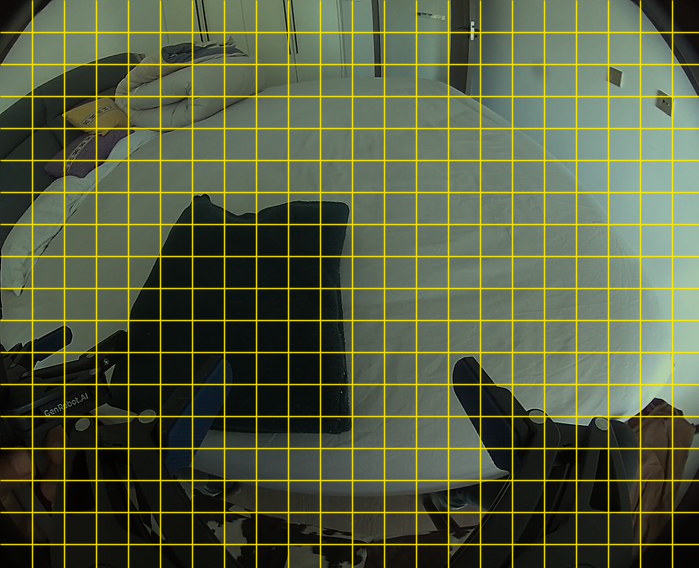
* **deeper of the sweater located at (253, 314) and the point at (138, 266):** The point at (138, 266)
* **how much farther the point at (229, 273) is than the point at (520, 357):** 0.055 m
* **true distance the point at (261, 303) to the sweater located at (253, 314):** 0.014 m
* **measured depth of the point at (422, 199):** 0.377 m
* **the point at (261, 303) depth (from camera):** 0.246 m
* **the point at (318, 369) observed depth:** 0.209 m
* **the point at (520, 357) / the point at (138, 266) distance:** 0.551 m
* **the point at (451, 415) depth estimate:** 0.193 m
